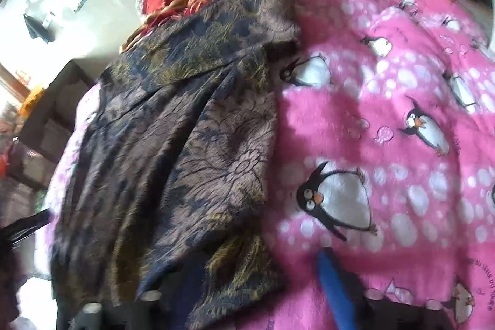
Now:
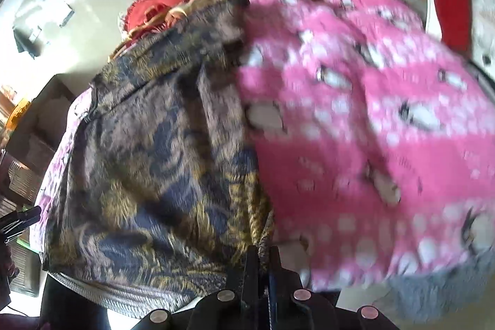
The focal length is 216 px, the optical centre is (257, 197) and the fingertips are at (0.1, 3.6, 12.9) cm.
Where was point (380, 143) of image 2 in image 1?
[468, 239]
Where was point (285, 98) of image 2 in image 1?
[370, 160]
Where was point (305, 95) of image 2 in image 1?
[396, 158]
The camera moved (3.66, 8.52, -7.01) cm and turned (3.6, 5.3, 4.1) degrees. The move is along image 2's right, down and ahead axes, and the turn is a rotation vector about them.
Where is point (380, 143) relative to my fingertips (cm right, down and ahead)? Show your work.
Same point in image 1: (468, 239)
Lens distortion: too large to triangulate
Depth by eye ≈ 19.0 cm
Right of the camera ≈ 12.6 cm
Down from the camera ≈ -5.5 cm
Offset = (right, down, depth) − fingertips = (12.6, -5.5, 19.0) − (0.1, 3.6, 12.9) = (12.5, -9.1, 6.1) cm
Would closing now pinch that exact spot? no
